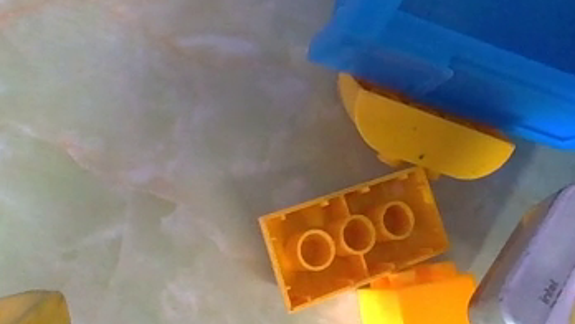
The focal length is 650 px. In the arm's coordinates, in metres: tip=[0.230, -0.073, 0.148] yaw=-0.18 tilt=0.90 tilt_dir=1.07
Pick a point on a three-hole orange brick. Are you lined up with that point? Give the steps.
Three-hole orange brick: pixel (352, 240)
Going straight down, the gripper lands at: (167, 291)
Gap right in the picture: about 0.059 m
Gap up in the picture: about 0.018 m
Picture right, in the arm's axes = (cos(yaw), sin(yaw)) = (cos(-0.18), sin(-0.18)) = (0.984, -0.179)
Picture up, in the arm's axes = (-sin(yaw), cos(yaw)) = (0.179, 0.984)
Move = gap right * picture right + gap up * picture up = 0.059 * (0.984, -0.179) + 0.018 * (0.179, 0.984) = (0.061, 0.007) m
Goal = tip + move = (0.230, -0.073) + (0.061, 0.007) = (0.291, -0.066) m
Length of the move = sqrt(0.061^2 + 0.007^2) = 0.061 m
Lined up (within 0.02 m)? 0.061 >= 0.02, so no
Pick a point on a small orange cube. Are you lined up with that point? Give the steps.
Small orange cube: pixel (418, 306)
Going straight down, the gripper lands at: (167, 291)
Gap right in the picture: about 0.076 m
Gap up in the picture: about -0.003 m
Picture right, in the arm's axes = (cos(yaw), sin(yaw)) = (cos(-0.18), sin(-0.18)) = (0.984, -0.179)
Picture up, in the arm's axes = (-sin(yaw), cos(yaw)) = (0.179, 0.984)
Move = gap right * picture right + gap up * picture up = 0.076 * (0.984, -0.179) + (-0.003) * (0.179, 0.984) = (0.074, -0.017) m
Goal = tip + move = (0.230, -0.073) + (0.074, -0.017) = (0.304, -0.090) m
Length of the move = sqrt(0.074^2 + (-0.017)^2) = 0.076 m
Lined up (within 0.02 m)? 0.076 >= 0.02, so no
